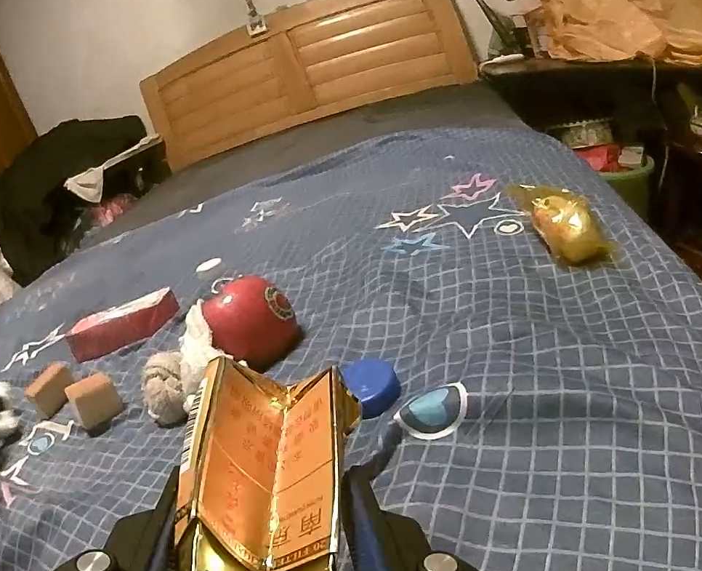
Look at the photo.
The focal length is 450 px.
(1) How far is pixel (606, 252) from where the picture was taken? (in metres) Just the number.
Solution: 0.310
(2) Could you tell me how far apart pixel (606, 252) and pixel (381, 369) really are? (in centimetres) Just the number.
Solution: 20.7
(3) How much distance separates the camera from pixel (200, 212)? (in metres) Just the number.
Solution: 1.017
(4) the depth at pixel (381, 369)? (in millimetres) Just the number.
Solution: 259
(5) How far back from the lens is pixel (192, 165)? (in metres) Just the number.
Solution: 2.018
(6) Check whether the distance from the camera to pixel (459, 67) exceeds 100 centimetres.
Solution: yes
